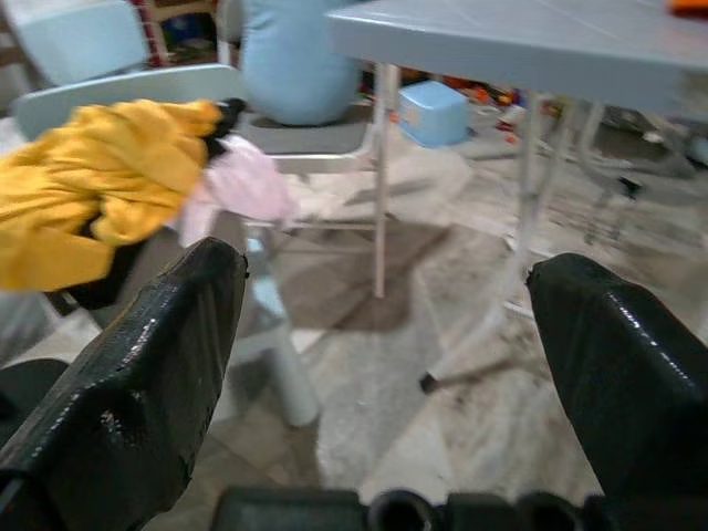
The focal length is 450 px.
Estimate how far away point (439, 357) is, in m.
1.049
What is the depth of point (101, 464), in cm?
5.7
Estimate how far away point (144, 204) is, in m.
0.500
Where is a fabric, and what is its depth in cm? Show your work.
Location: (122, 168)
Endpoints: (110, 106), (110, 266)
Apparent size = 266 − 106 = 160 px
Real size ≈ 17.9 cm
Depth = focal length × real size / apparent size = 450 × 17.9 / 160 = 50.3 cm
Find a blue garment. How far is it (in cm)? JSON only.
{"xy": [301, 83], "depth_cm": 107.6}
